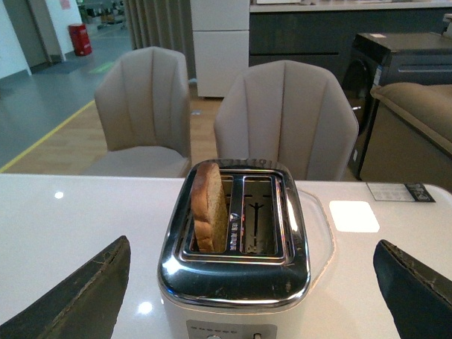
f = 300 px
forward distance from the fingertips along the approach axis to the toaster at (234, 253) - 0.15 metres
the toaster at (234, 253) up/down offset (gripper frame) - 0.14 metres down
